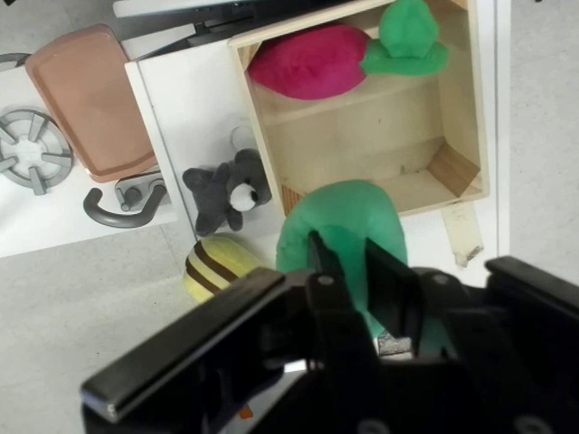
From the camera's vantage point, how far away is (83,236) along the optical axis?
2.557 ft

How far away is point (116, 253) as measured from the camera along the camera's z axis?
1.313 meters

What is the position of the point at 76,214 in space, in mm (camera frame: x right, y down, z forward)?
(-374, -5, 760)

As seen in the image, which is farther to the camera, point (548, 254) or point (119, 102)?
point (548, 254)

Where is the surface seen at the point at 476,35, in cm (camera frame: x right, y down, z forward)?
(9.8, -9.6, 23.9)

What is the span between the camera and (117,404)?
0.264 feet

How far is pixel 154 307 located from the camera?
139.7cm

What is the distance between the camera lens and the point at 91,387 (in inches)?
3.32

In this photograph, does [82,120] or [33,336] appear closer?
[82,120]

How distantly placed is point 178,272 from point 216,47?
1.116m

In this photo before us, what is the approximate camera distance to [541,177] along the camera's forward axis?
1254mm

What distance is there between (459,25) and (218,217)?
0.194 m

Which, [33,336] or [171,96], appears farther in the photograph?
[33,336]

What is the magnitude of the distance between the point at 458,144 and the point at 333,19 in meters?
0.122

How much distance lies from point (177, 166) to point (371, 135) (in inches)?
5.82

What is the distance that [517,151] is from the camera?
1.222 meters

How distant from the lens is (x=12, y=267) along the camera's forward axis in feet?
4.383

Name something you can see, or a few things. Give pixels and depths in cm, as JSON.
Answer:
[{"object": "striped plush", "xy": [214, 264], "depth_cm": 31.6}, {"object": "pink plush", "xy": [311, 63], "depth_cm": 26.0}, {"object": "green plushie", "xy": [341, 207], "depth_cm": 17.2}, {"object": "grey bear toy", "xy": [226, 193], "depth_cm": 31.5}]
